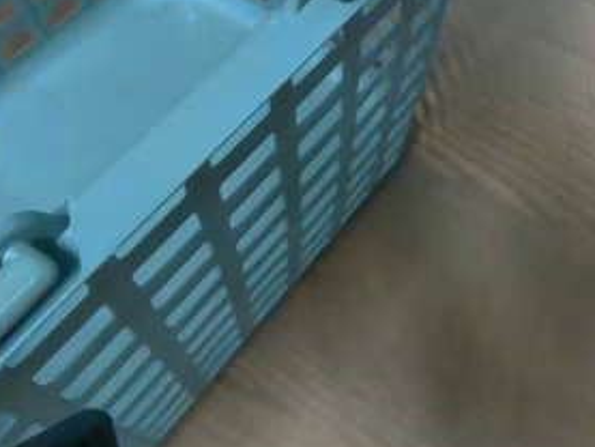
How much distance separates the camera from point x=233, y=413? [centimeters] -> 41 centimeters.
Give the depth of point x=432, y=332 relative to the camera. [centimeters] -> 42 centimeters.
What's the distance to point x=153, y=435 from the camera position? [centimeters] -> 36 centimeters.
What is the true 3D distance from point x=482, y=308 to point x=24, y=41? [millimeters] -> 336 millimeters.
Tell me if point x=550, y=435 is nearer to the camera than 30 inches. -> Yes.
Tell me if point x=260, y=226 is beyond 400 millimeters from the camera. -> No.
